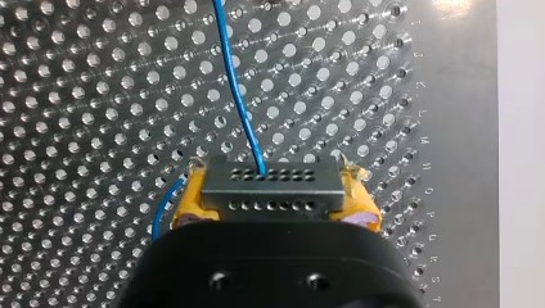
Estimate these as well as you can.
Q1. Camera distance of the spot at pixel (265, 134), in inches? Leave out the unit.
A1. 12.4

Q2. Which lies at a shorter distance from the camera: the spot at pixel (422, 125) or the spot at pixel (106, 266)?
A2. spot at pixel (422, 125)

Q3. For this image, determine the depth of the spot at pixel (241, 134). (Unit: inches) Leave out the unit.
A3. 12.4

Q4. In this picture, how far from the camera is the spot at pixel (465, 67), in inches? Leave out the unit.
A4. 11.2

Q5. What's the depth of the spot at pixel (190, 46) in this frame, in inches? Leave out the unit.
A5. 11.7

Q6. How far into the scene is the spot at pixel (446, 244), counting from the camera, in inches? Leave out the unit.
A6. 13.1

